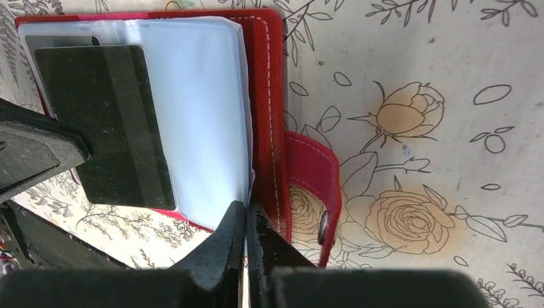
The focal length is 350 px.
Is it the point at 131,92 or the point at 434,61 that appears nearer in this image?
the point at 434,61

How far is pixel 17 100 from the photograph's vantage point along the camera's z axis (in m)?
0.223

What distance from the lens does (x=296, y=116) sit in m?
0.124

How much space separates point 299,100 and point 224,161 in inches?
1.51

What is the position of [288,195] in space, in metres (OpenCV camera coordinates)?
(0.006, 0.017, 0.138)

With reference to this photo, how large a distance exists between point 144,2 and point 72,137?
75 millimetres

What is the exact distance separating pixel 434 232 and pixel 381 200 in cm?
2.0

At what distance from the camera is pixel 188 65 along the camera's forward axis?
0.124m

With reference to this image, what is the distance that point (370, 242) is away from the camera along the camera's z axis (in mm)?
132

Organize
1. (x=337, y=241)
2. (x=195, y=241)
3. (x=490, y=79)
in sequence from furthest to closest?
(x=195, y=241)
(x=337, y=241)
(x=490, y=79)

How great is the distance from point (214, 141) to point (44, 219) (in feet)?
0.853

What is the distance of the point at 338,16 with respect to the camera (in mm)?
103

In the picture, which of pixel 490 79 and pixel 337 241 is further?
pixel 337 241

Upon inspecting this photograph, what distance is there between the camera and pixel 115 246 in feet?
0.812

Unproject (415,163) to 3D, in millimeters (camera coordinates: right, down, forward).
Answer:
(45, 3, 111)

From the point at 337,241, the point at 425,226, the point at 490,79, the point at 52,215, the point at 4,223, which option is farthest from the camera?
the point at 4,223

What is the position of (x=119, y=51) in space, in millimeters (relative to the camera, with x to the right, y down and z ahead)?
(-62, -42, 137)

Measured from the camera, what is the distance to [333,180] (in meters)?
0.122

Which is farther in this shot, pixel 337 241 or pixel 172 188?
pixel 172 188

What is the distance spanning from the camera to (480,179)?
10.3cm

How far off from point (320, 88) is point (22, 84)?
0.660ft

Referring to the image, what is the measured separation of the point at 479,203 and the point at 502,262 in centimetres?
2.2

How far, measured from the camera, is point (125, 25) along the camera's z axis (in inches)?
5.31
